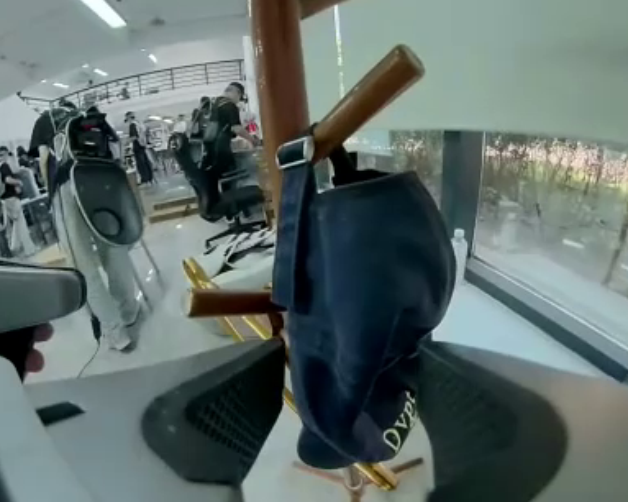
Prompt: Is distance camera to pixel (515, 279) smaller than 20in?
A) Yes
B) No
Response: B

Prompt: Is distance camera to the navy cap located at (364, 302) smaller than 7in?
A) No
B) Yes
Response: B

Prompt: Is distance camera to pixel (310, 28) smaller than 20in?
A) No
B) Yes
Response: A

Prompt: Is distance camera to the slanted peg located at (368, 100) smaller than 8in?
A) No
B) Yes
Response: B

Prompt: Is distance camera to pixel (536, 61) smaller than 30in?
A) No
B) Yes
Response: B

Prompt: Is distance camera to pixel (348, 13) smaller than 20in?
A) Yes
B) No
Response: B

